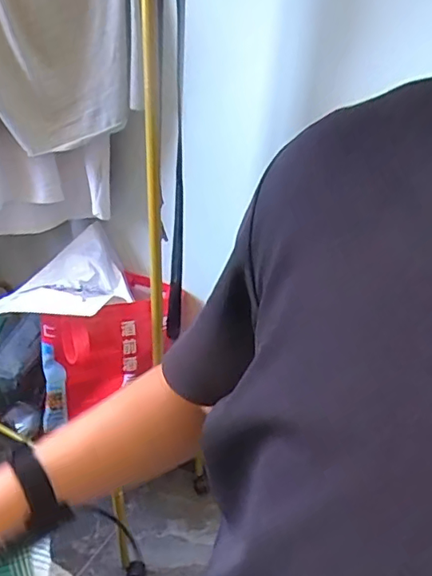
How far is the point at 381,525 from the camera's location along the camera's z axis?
188 millimetres

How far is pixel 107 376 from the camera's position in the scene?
1.047 meters

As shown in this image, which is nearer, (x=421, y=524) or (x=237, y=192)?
(x=421, y=524)

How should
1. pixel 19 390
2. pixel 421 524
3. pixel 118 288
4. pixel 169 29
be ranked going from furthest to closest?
pixel 118 288
pixel 19 390
pixel 169 29
pixel 421 524

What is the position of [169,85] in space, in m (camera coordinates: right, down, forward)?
(-0.072, -0.311, 0.845)

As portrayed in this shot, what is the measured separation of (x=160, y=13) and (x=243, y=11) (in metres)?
0.171

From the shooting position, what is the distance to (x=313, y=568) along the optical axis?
0.685ft

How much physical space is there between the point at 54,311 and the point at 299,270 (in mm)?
746

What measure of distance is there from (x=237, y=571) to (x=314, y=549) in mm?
81

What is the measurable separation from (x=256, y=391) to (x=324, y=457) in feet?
0.165

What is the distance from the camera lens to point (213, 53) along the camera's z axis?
0.870 meters

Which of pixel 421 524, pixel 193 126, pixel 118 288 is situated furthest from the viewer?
pixel 118 288

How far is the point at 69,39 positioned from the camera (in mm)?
877

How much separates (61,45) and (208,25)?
23.5 centimetres

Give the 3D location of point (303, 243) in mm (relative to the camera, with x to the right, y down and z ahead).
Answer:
(39, -20, 250)

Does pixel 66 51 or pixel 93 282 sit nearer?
pixel 66 51

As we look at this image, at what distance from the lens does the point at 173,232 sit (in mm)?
937

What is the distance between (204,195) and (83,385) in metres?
0.434

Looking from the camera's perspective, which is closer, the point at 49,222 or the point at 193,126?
the point at 193,126

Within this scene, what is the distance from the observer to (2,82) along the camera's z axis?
32.54 inches

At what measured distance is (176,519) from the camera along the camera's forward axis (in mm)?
1244

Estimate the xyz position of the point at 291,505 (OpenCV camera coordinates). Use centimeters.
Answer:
(3.1, 9.0, 22.2)

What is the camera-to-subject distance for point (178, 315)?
1.017 metres
